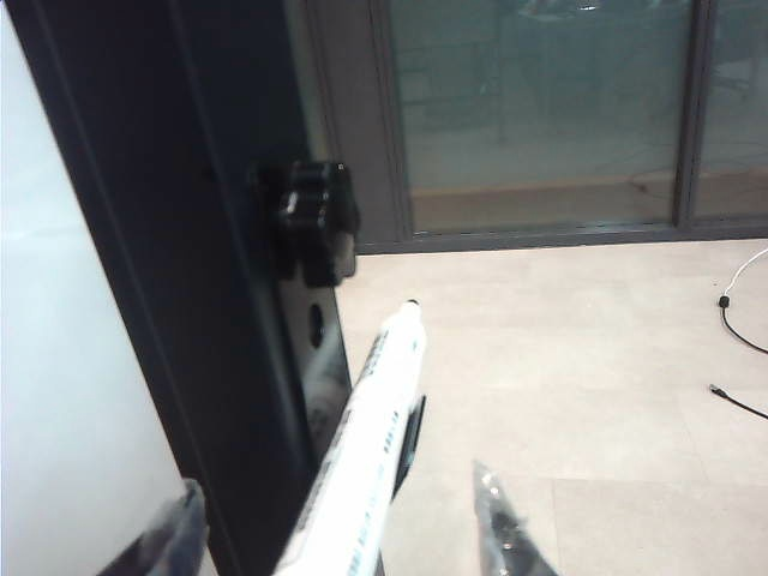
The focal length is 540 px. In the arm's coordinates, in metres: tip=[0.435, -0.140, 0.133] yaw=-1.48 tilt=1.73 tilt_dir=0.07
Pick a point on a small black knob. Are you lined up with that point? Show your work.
Small black knob: at (318, 213)
Spot straight below the gripper: (340, 502)
Error right in the picture ≈ 0.002 m
Error up in the picture ≈ 0.014 m
Picture right, in the arm's axes = (cos(yaw), sin(yaw)) = (cos(-1.48), sin(-1.48)) = (0.091, -0.996)
Picture up, in the arm's axes = (-sin(yaw), cos(yaw)) = (0.996, 0.091)
Move = error right × picture right + error up × picture up = 0.002 × (0.091, -0.996) + 0.014 × (0.996, 0.091) = (0.014, -0.001) m
New position = tip + move = (0.435, -0.140) + (0.014, -0.001) = (0.449, -0.141) m
Length of the move = √(0.014² + (-0.001)²) = 0.014 m
Lined up (within 0.02 m)? 0.014 < 0.02, so yes
